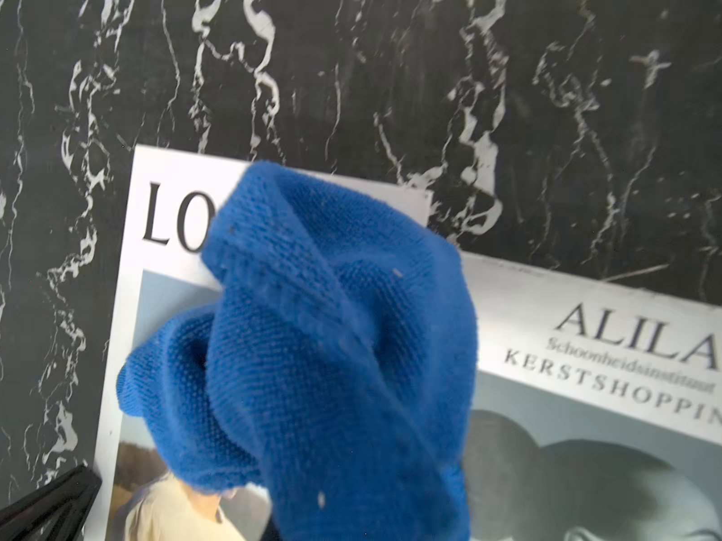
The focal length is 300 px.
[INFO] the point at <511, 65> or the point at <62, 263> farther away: The point at <62, 263>.
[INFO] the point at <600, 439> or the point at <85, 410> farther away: The point at <85, 410>.
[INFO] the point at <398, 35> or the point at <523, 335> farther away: The point at <398, 35>.
